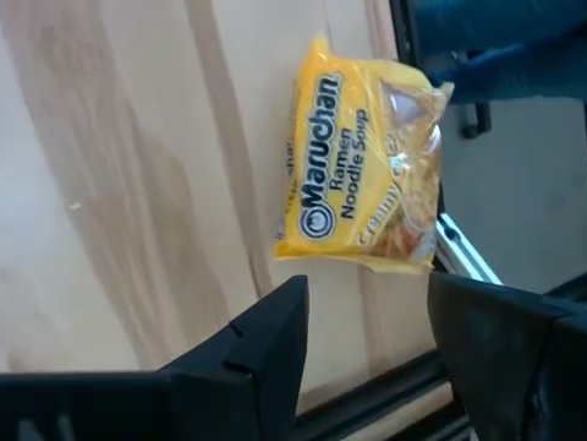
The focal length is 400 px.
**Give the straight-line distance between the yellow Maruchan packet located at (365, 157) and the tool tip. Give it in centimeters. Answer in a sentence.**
The distance from the fingertips to the yellow Maruchan packet located at (365, 157) is 14.3 cm.

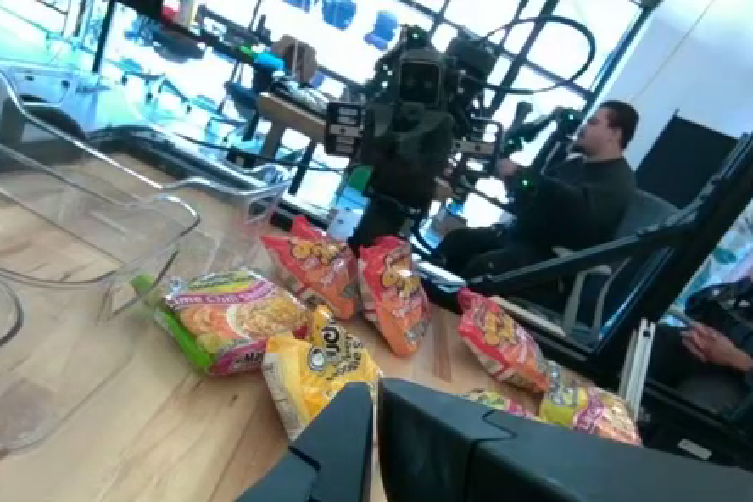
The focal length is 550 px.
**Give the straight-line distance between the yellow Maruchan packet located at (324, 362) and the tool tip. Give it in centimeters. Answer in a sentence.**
The distance from the fingertips to the yellow Maruchan packet located at (324, 362) is 26.2 cm.

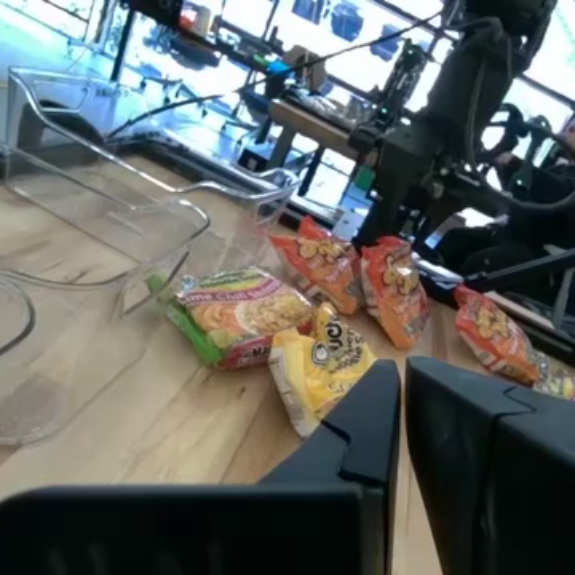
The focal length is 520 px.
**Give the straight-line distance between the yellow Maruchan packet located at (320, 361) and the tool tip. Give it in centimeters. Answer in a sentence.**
The distance from the fingertips to the yellow Maruchan packet located at (320, 361) is 25.6 cm.

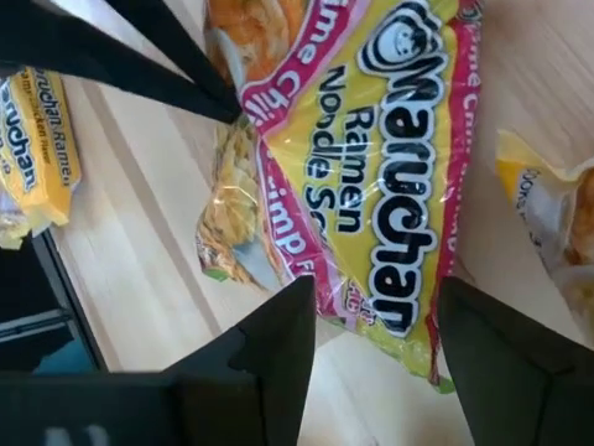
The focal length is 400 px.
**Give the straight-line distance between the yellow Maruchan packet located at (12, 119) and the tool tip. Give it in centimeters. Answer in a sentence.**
The distance from the fingertips to the yellow Maruchan packet located at (12, 119) is 28.7 cm.

